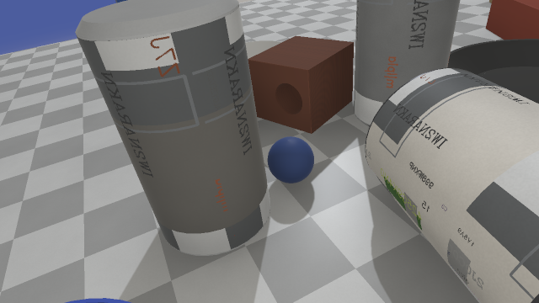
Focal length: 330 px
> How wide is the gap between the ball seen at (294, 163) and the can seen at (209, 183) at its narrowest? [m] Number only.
0.008
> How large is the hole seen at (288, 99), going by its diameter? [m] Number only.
0.027
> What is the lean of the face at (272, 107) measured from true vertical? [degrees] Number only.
0
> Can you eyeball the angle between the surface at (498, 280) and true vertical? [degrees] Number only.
9
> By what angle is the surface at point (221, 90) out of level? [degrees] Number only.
90
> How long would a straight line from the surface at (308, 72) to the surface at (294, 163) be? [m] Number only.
0.076
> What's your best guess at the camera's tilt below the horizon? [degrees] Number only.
34
